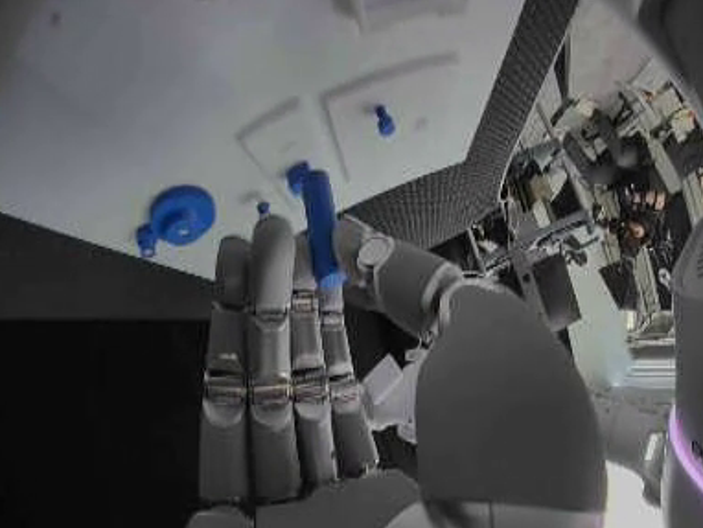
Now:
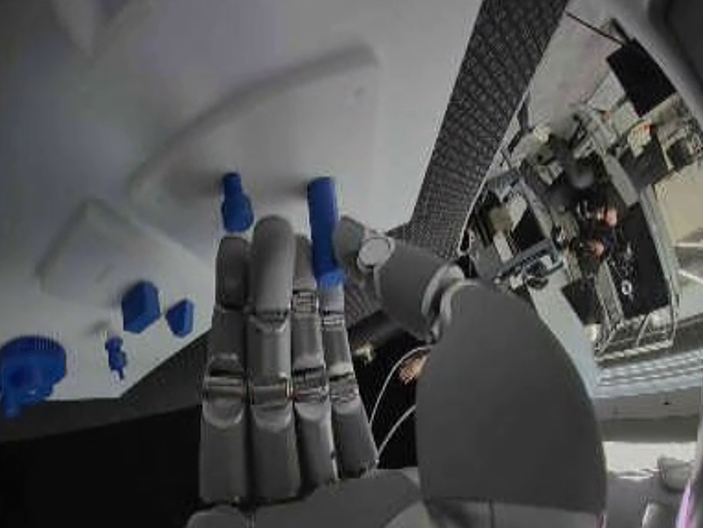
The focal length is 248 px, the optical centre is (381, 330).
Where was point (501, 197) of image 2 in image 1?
[542, 166]
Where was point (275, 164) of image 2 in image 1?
[399, 107]
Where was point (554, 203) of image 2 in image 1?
[596, 180]
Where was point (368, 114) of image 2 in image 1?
[450, 87]
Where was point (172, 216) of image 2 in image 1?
[339, 123]
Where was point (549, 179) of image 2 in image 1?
[592, 155]
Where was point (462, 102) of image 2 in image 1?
[503, 82]
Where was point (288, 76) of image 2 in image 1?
[418, 64]
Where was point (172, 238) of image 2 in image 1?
[330, 138]
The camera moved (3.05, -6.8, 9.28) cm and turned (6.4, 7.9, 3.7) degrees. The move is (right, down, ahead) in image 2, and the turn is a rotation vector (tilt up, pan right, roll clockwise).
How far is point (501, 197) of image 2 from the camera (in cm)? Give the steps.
Match in image 1: (542, 166)
Lens distortion: too large to triangulate
Depth by eye ≈ 115.7 cm
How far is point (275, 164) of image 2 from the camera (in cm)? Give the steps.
Match in image 1: (399, 107)
Lens distortion: too large to triangulate
Depth by eye ≈ 10.1 cm
